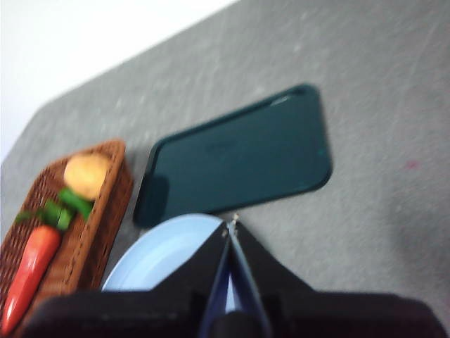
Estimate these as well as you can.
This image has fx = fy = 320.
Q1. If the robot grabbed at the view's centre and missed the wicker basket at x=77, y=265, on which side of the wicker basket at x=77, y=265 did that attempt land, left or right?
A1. right

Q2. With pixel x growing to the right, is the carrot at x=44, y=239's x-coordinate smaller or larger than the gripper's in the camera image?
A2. smaller

